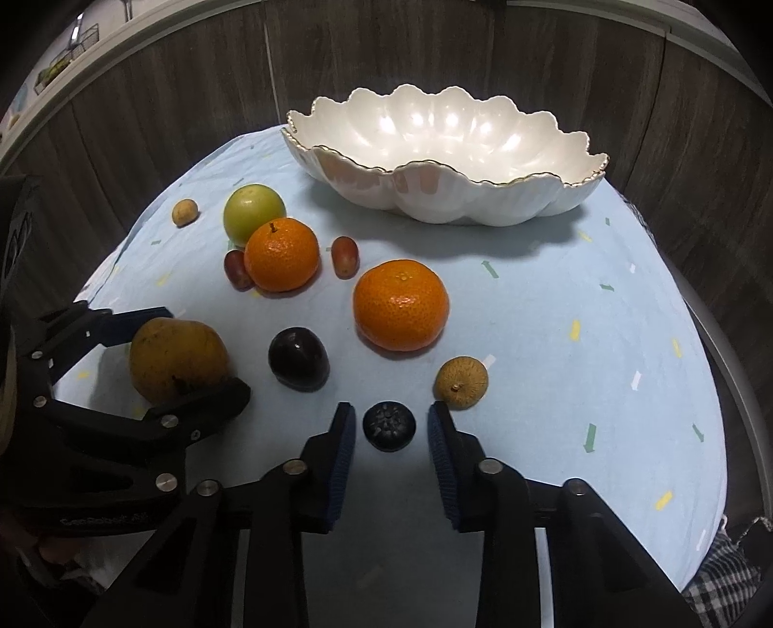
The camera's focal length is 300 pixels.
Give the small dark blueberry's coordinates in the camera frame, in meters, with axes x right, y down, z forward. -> (-0.001, 0.037, 0.113)
